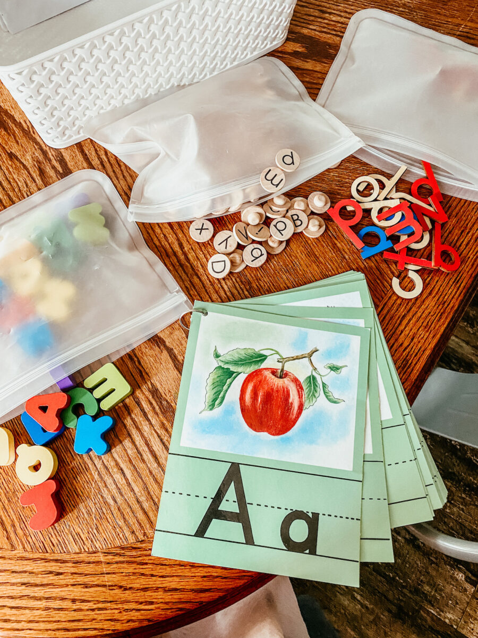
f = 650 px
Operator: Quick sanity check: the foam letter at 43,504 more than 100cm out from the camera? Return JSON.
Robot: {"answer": false}
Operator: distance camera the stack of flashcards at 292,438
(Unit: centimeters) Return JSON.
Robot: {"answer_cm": 58.5}
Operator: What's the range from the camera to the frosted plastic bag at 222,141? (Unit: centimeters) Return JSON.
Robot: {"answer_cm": 62.0}
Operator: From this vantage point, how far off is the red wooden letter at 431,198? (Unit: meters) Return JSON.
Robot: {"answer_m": 0.644}
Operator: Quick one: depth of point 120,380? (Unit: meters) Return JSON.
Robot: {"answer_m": 0.590}
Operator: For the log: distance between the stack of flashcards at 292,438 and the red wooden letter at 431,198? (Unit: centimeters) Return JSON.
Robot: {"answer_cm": 27.3}
